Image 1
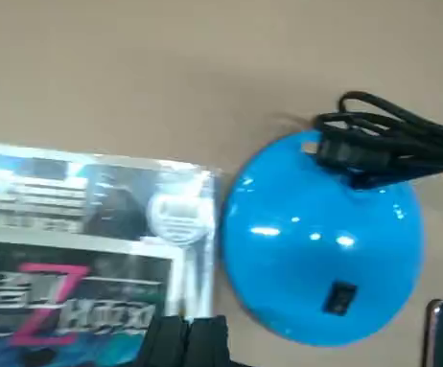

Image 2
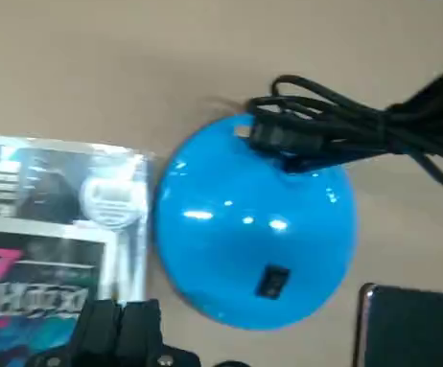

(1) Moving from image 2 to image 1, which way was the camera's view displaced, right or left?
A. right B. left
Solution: B
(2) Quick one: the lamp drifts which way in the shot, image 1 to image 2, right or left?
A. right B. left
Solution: B
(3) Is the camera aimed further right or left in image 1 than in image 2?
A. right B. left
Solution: B
